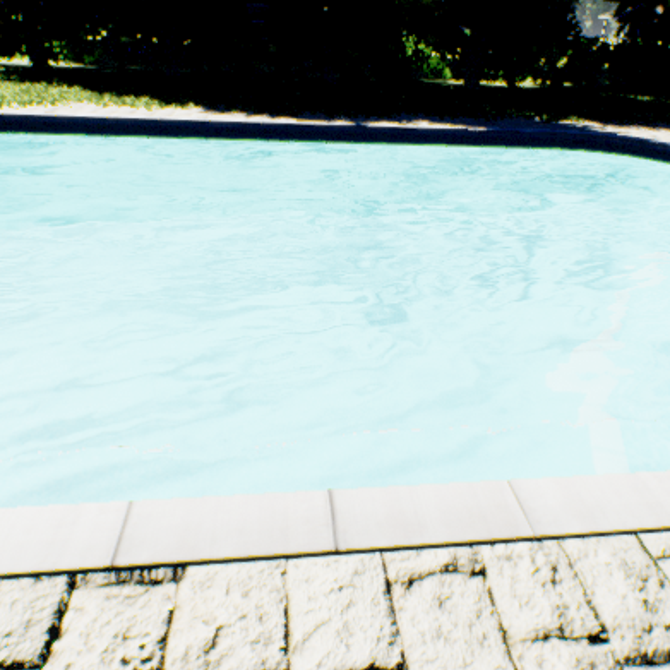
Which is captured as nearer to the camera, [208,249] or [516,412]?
[516,412]

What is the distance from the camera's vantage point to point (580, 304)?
355 inches

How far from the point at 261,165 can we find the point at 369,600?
10.3 meters

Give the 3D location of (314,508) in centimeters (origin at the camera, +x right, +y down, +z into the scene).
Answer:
(-8, 71, 246)

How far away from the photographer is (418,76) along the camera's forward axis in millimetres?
23559

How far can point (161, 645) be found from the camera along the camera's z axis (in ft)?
6.59

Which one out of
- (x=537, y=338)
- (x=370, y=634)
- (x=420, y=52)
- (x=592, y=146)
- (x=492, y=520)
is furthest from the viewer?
(x=420, y=52)

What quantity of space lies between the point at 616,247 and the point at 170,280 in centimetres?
894

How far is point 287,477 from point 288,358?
218 cm

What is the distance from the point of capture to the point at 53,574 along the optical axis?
2204 mm

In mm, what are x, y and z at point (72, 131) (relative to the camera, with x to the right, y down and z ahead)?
(-5181, -4087, 10543)

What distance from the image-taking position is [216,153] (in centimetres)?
1102

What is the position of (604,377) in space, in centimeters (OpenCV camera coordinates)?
(324, 47, 662)

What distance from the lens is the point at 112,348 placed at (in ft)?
26.6

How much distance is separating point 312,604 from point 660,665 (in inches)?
47.2

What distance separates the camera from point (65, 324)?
8735 mm

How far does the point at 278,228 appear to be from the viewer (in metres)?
12.0

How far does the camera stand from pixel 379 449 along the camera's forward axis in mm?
6256

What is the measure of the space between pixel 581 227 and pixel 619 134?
224cm

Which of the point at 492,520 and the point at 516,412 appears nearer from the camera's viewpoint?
the point at 492,520

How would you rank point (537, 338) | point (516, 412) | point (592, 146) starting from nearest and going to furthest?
point (516, 412) < point (537, 338) < point (592, 146)

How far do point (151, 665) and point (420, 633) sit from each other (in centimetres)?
90

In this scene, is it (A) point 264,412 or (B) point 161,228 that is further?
(B) point 161,228
